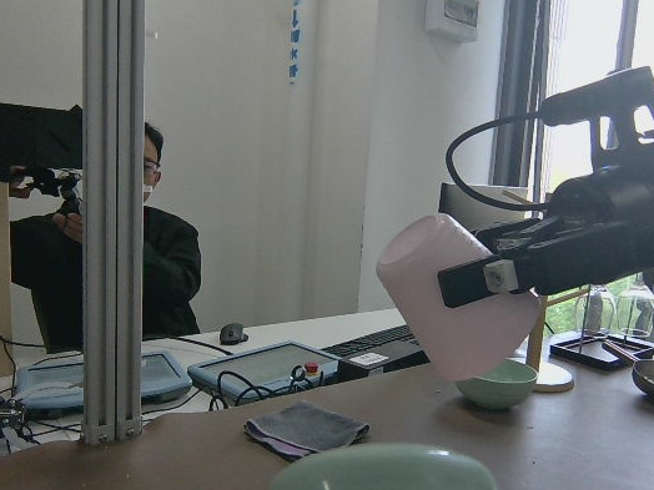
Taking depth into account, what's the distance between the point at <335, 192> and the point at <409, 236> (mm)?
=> about 2312 mm
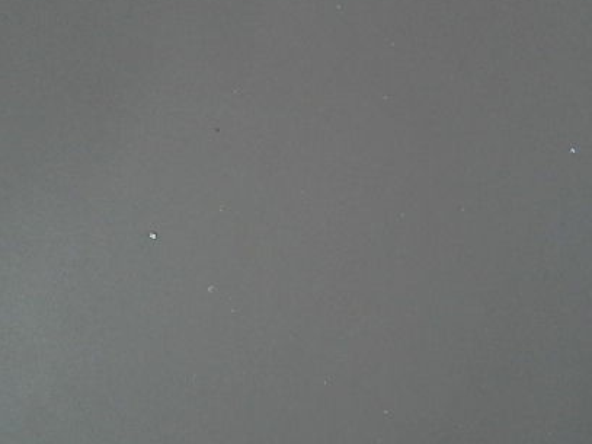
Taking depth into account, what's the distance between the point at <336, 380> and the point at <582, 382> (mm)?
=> about 116 mm
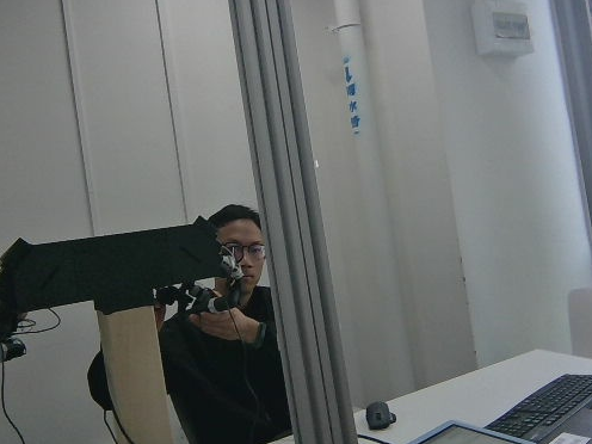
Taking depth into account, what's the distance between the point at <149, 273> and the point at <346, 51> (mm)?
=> about 2039 mm
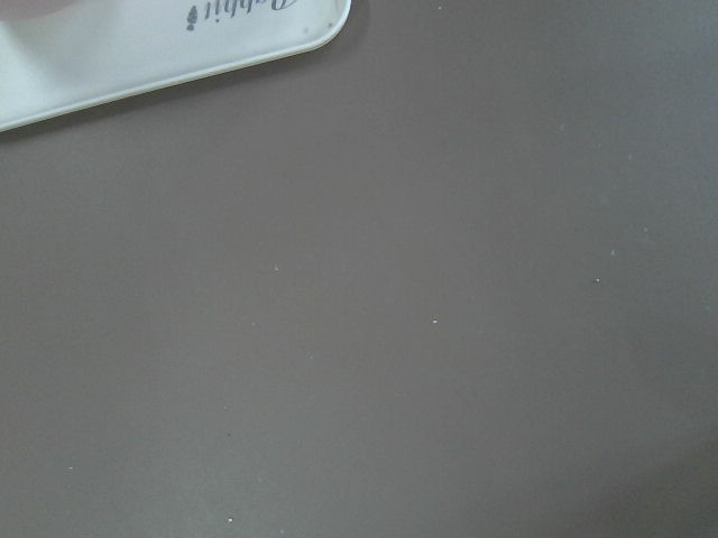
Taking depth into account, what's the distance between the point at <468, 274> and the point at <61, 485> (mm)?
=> about 341 mm
